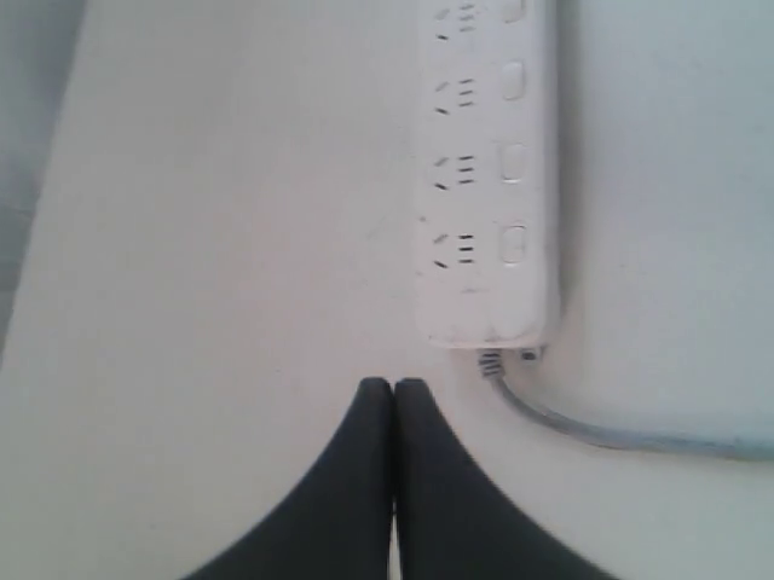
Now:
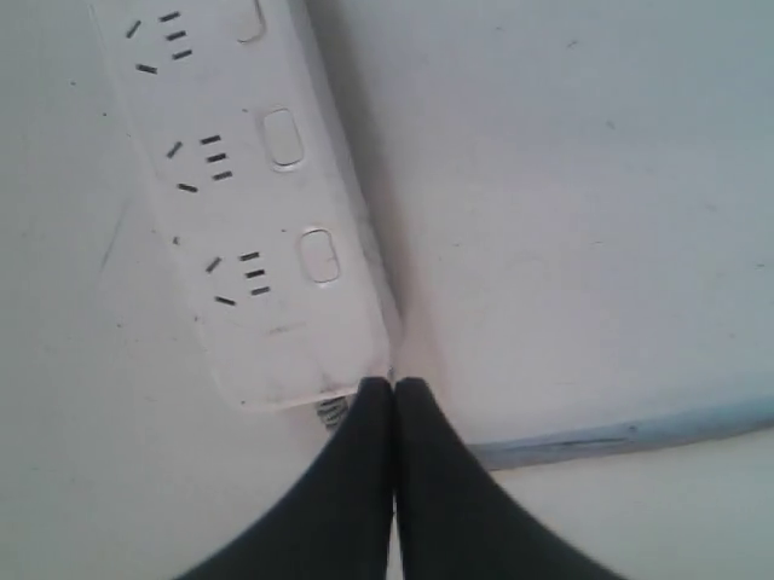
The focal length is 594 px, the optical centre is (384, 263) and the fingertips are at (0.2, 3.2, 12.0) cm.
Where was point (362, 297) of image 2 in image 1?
[535, 278]
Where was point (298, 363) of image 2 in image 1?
[475, 316]
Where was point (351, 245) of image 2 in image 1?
[537, 239]
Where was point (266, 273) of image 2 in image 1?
[473, 250]
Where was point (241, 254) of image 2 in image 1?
[461, 234]
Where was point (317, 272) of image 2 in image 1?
[508, 255]
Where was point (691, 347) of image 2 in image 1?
out of view
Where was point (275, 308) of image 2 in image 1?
[472, 274]
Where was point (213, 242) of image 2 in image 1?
[445, 223]
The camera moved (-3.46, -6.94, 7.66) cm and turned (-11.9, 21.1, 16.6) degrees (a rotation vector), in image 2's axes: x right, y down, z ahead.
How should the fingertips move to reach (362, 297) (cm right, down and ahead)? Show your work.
Same point in image 1: (535, 278)
Lens distortion: small
Without the rotation = (535, 278) rotated by (11.9, -21.1, -16.6) degrees = (296, 143)
Shift in y = 143 - 297 = -154 px
Pixels from centre = 143 - 263 = -120 px
Depth = (focal length · move down - pixels from centre · move ahead) / shift = (594 · (-6.94) - (-120) · 7.66) / (-154) = (-4122.36 - (-919.2)) / (-154) = -3203.16 / (-154) = 20.8 cm
Right of the camera = (x - centre x) · depth / focal length = (362 - 384) · 20.8 / 594 = -0.8 cm
Down from the camera = (y - centre y) · depth / focal length = (297 - 263) · 20.8 / 594 = 1.2 cm
Offset = (right, down, depth) - fingertips = (-0.8, 1.2, 20.8) - (0.2, 3.2, 12.0) = (-1.0, -2.0, 8.8) cm
Between the fingers? no
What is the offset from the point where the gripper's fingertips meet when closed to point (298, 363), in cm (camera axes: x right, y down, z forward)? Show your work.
Same point in image 1: (475, 316)
Lens distortion: small
Without the rotation = (475, 316) rotated by (11.9, -21.1, -16.6) degrees = (249, 196)
Shift in y = 196 - 363 = -167 px
Pixels from centre = 196 - 263 = -67 px
Depth = (focal length · move down - pixels from centre · move ahead) / shift = (594 · (-6.94) - (-67) · 7.66) / (-167) = (-4122.36 - (-513.22)) / (-167) = -3609.14 / (-167) = 21.6 cm
Right of the camera = (x - centre x) · depth / focal length = (298 - 384) · 21.6 / 594 = -3.1 cm
Down from the camera = (y - centre y) · depth / focal length = (363 - 263) · 21.6 / 594 = 3.6 cm
Offset = (right, down, depth) - fingertips = (-3.1, 3.6, 21.6) - (0.2, 3.2, 12.0) = (-3.3, 0.4, 9.6) cm
Between the fingers? no
